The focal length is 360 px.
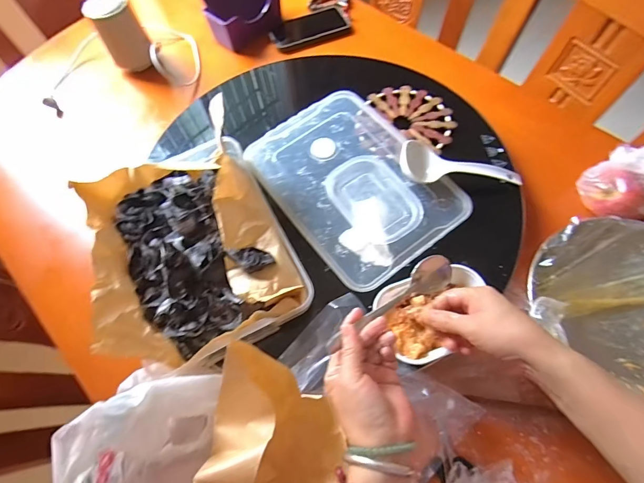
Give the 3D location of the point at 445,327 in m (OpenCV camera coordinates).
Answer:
(0.134, 0.093, 0.392)

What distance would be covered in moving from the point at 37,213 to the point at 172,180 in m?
0.337

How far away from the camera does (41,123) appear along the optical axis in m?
0.773

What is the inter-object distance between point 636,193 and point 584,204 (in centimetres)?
6.9

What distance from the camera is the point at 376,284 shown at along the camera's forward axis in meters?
0.499

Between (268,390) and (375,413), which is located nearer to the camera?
(375,413)

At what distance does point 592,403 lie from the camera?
0.311 meters

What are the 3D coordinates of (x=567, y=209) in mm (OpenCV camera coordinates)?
(402, -53, 590)

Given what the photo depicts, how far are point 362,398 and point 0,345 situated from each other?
799mm

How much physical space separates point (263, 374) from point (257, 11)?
76.2 centimetres

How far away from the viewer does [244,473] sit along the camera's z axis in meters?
0.365

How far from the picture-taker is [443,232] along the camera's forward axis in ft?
1.757

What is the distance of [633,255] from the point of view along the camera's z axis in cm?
50.3

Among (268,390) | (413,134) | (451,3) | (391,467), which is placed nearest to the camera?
(391,467)

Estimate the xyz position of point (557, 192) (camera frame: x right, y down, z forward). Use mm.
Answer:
(401, -84, 615)

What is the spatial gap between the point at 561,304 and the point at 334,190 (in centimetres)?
34.4

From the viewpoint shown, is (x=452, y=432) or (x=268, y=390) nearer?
(x=268, y=390)

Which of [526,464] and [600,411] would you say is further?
[526,464]

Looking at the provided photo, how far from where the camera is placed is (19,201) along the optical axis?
0.686 m

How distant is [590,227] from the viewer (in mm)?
513

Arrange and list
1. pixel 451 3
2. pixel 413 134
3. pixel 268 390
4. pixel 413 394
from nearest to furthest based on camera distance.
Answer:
pixel 268 390, pixel 413 394, pixel 413 134, pixel 451 3

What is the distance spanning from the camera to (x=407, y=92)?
665 mm

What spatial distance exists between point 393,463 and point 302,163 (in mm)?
439
